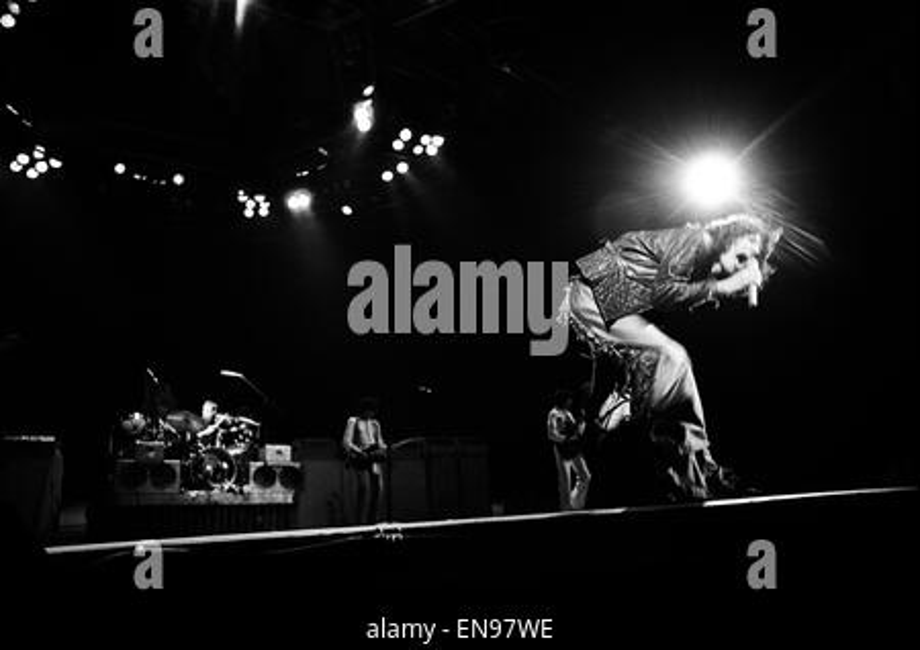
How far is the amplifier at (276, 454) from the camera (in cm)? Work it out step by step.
Edge pixels: (261, 454), (292, 454)
Real size ≈ 37.8 cm
Size in pixels = 292 - 261 = 31 px
Focal length ≈ 700 px
Depth = focal length * real size / size in pixels = 700 * 37.8 / 31 = 853.5 cm
